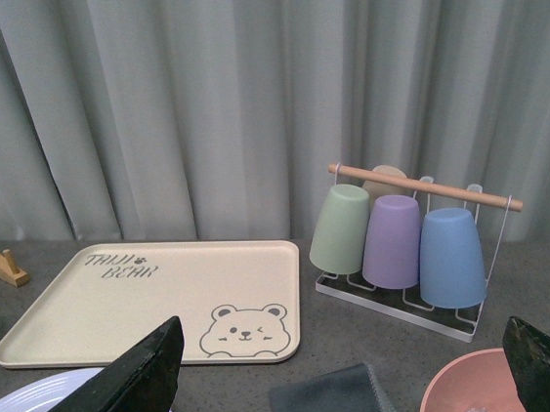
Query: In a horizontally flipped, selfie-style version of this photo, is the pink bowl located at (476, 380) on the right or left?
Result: Left
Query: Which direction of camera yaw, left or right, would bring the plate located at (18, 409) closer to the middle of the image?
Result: Left
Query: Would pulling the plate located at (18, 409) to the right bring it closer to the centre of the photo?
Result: Yes
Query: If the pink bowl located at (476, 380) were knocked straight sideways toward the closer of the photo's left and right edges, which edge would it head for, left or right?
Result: Right
